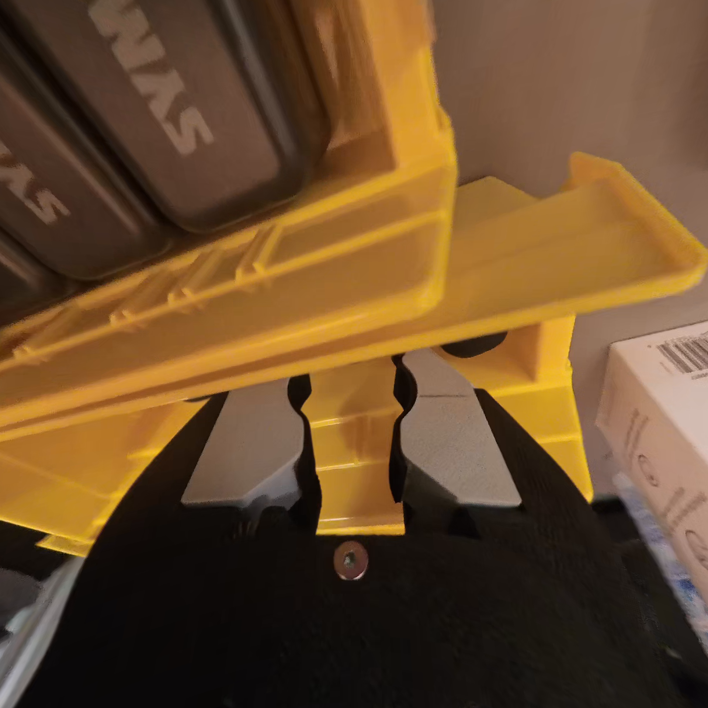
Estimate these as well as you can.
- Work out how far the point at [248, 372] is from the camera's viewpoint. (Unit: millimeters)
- 65 mm or so.
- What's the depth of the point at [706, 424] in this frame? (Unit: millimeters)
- Depth: 142 mm.
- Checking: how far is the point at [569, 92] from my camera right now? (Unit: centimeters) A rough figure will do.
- It's about 11 cm away.
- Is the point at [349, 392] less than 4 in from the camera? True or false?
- false
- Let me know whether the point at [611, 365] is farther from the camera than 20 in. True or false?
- false
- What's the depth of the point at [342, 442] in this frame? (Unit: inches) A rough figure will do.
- Estimated at 6 in.
